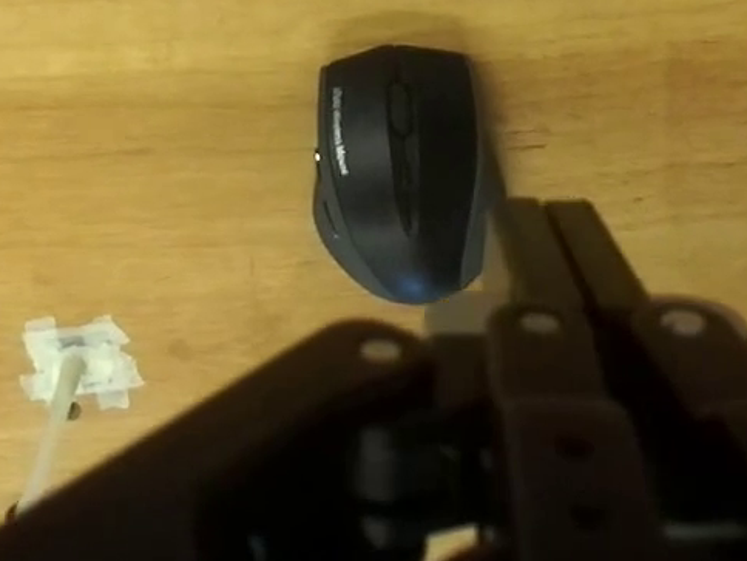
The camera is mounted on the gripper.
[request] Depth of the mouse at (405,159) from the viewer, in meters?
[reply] Seen from the camera, the mouse at (405,159) lies at a depth of 0.390 meters.
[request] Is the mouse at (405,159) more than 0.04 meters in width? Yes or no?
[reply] yes
